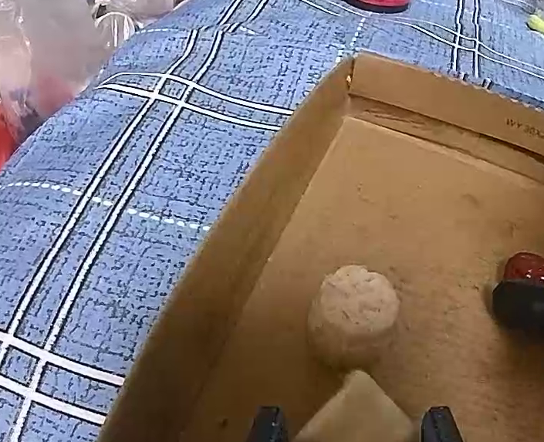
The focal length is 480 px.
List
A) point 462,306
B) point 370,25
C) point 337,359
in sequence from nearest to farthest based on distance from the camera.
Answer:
point 337,359 → point 462,306 → point 370,25

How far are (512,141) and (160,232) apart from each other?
0.548ft

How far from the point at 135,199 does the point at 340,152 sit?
0.096 m

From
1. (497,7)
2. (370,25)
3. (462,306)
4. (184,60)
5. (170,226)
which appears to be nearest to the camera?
(462,306)

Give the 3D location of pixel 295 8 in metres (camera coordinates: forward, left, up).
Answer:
(0.315, -0.012, 0.153)

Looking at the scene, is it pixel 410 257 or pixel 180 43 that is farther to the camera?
pixel 180 43

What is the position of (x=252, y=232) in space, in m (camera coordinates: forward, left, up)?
(0.164, 0.007, -0.004)

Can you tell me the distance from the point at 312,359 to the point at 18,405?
102 millimetres

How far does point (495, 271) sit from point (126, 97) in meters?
0.196

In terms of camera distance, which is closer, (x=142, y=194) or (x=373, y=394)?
(x=373, y=394)

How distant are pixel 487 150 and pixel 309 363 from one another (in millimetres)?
144

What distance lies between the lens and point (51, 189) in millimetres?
193

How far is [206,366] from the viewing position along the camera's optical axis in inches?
5.76

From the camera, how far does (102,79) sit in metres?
0.249

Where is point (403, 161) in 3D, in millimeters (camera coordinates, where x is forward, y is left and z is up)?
(219, -61, 29)

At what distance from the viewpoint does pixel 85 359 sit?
14.8 cm

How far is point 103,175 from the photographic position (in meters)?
0.201

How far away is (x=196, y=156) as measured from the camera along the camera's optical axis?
214 millimetres

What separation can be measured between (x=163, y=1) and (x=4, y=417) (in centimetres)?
83.7

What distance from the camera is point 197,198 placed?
0.652 feet

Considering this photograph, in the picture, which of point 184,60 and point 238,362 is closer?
point 238,362

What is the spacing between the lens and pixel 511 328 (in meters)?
0.158

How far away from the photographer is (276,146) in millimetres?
169
